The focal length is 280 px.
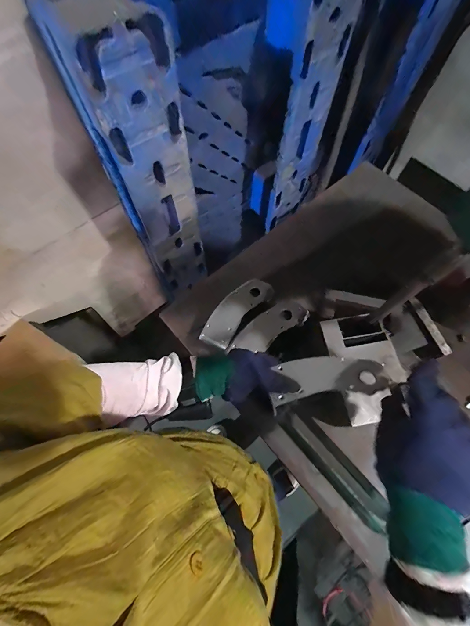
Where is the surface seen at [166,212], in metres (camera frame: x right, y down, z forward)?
(-0.163, -0.239, 0.674)

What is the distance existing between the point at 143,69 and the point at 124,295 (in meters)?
0.896

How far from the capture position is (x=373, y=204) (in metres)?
0.740

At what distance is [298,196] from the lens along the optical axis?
0.971 metres

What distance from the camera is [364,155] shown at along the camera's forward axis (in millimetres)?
1057

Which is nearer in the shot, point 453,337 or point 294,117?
point 453,337

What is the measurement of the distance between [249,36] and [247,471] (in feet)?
2.607

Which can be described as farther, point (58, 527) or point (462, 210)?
point (462, 210)

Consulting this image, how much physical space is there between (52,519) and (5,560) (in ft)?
0.086

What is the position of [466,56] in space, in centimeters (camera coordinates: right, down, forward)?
(82.3, -91.2, 100.9)

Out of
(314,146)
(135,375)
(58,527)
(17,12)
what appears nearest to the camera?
(58,527)

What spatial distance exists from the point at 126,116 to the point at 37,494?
507 millimetres

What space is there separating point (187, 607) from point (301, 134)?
0.891 m

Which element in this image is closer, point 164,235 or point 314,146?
point 164,235

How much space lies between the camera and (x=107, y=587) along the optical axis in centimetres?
16.3

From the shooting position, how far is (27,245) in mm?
689

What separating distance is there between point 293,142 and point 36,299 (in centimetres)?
84.1

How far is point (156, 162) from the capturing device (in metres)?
0.543

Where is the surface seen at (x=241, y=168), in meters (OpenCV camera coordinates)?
(0.020, -0.458, 0.900)

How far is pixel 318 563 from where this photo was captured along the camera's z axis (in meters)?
1.120

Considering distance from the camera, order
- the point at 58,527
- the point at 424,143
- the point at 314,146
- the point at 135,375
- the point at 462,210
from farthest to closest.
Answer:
the point at 424,143 > the point at 314,146 > the point at 135,375 > the point at 462,210 > the point at 58,527

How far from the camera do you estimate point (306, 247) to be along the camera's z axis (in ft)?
2.509

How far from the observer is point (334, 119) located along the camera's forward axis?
2.587ft
